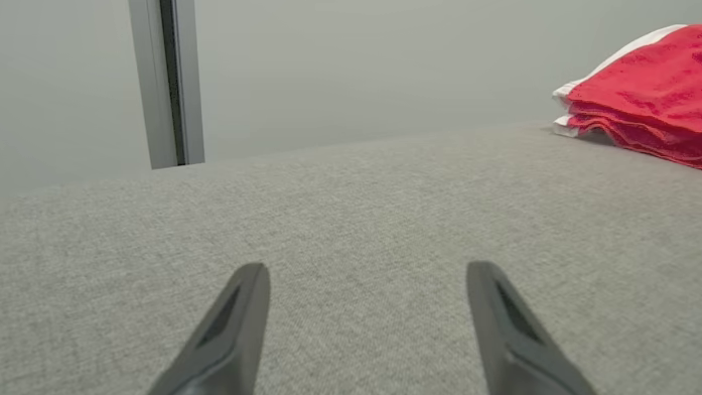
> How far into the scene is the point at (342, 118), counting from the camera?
689 mm.
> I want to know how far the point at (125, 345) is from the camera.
139 mm.
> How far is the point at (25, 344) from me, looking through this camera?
138 mm.
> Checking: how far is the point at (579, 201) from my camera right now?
257 mm.
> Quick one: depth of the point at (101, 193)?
235 mm.
